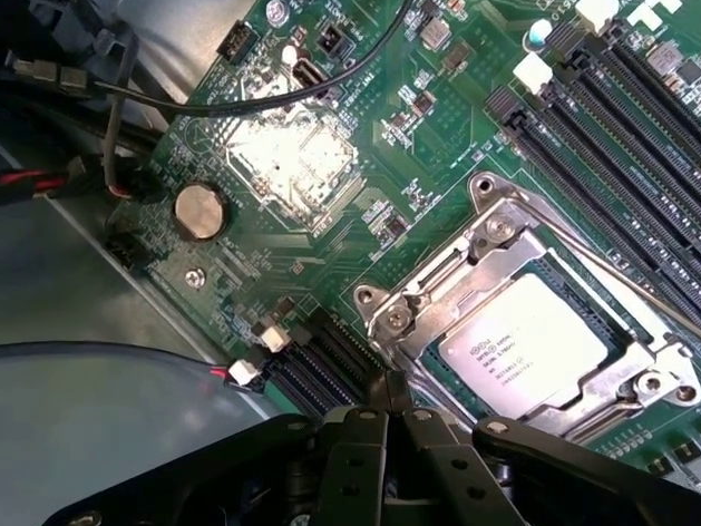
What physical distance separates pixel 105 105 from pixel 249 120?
0.078 metres

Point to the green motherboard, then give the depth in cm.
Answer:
(362, 142), 14.9 cm

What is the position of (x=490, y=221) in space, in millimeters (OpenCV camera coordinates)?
(44, -13, 139)

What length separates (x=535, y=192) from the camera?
13.9 centimetres

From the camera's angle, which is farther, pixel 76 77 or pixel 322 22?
pixel 322 22

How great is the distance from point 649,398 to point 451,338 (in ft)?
0.214

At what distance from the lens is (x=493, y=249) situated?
14.2 centimetres

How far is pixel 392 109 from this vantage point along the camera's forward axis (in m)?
0.144

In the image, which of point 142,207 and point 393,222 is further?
point 142,207

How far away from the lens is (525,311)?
0.463ft

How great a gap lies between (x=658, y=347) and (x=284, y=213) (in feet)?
0.436

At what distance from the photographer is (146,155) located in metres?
0.177

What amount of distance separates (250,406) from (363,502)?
0.369 feet

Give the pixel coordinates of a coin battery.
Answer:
(198, 211)

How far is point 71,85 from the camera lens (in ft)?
0.396

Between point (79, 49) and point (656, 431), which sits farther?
point (79, 49)

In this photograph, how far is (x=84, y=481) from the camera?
0.380 feet

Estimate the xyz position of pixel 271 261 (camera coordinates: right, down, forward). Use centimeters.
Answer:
(-3.0, -0.1, 16.8)

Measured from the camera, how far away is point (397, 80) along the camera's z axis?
141 millimetres

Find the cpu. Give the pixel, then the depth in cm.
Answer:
(529, 335), 14.3 cm
